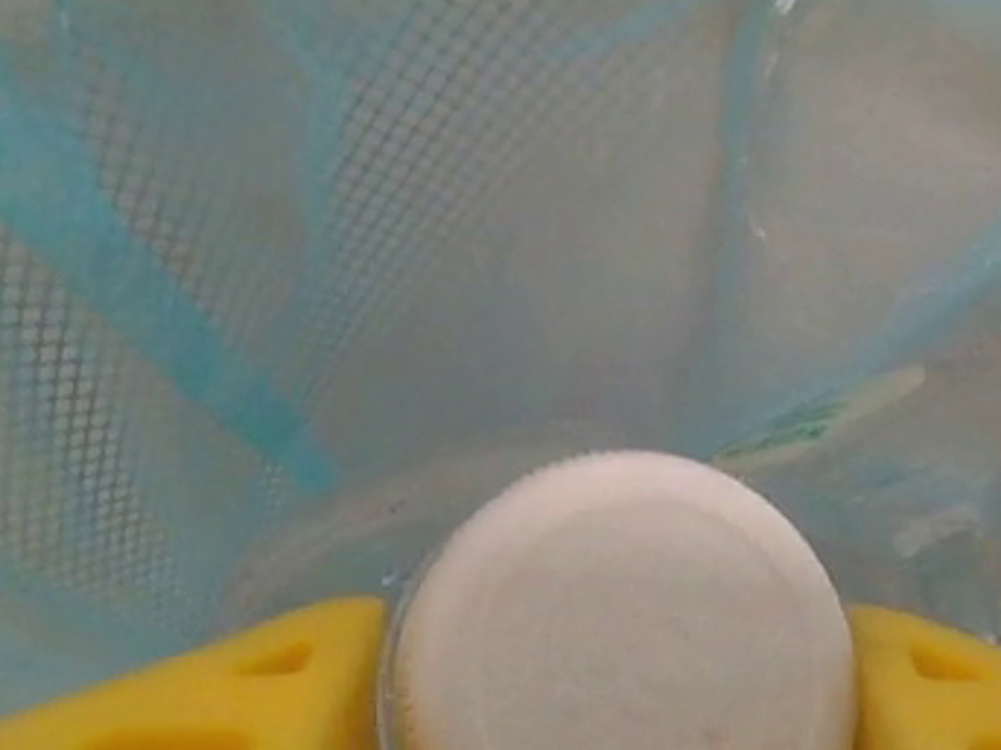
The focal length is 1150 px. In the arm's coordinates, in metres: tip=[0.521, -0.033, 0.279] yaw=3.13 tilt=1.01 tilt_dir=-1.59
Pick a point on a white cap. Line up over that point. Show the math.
White cap: pixel (623, 704)
Where the gripper would land: (609, 664)
Offset right in the image ≈ 0.000 m
Offset up in the image ≈ -0.006 m
Image right, in the arm's axes = (cos(yaw), sin(yaw)) = (cos(3.13), sin(3.13)) = (-1.000, 0.012)
Image up, in the arm's axes = (-sin(yaw), cos(yaw)) = (-0.012, -1.000)
Move = offset right × image right + offset up × image up = 0.000 × (-1.000, 0.012) + (-0.006) × (-0.012, -1.000) = (0.000, 0.006) m
Target = tip + move = (0.521, -0.033) + (0.000, 0.006) = (0.521, -0.027) m
Distance to move = √(0.000² + 0.006²) = 0.006 m
Already lined up (within 0.02 m)? 0.006 < 0.02, so yes
